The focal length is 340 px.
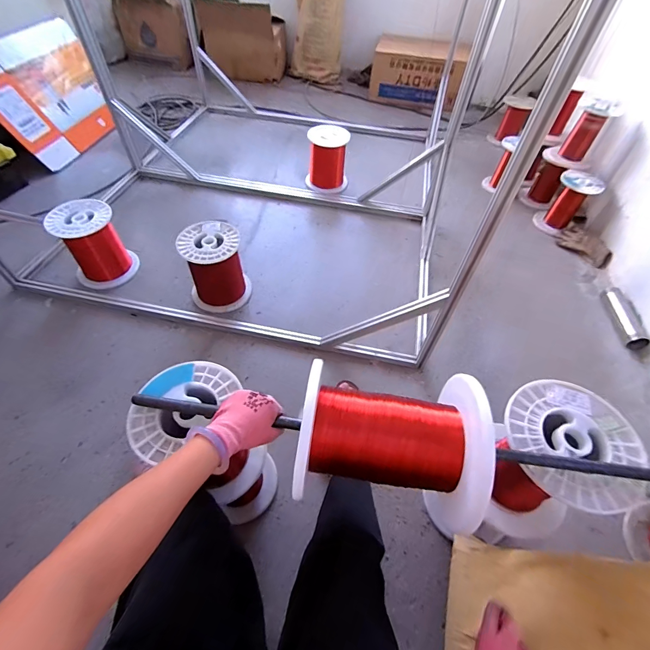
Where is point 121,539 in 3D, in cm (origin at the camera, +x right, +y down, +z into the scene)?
(-18.6, 19.6, 31.5)

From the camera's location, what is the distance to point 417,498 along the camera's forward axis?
86.1 cm

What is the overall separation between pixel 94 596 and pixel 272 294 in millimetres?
1043

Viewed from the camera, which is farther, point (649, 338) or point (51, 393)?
point (649, 338)

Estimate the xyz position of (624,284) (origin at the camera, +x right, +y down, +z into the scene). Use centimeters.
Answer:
(109.4, -14.8, 125.7)

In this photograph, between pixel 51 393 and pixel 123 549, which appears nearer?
pixel 123 549

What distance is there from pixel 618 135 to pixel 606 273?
0.60 metres

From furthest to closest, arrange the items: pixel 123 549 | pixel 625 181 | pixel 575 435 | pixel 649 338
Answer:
1. pixel 625 181
2. pixel 649 338
3. pixel 575 435
4. pixel 123 549

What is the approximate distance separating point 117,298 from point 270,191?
32.72 inches

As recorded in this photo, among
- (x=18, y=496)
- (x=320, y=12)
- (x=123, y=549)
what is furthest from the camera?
(x=320, y=12)

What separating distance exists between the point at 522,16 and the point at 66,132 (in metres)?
2.37

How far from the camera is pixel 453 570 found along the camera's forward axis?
2.235 ft

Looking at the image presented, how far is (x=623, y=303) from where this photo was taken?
4.016 ft

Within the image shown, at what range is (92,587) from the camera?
283 mm

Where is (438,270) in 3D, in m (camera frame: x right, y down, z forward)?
(0.452, -0.216, 1.368)

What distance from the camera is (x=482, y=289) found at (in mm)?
1312

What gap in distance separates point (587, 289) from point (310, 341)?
1078 mm

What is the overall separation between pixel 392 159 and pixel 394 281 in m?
1.27

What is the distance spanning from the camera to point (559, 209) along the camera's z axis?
1507 mm

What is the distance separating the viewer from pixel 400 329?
1134 millimetres

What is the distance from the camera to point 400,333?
1135 mm

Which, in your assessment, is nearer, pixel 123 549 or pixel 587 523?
pixel 123 549

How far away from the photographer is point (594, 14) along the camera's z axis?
435mm
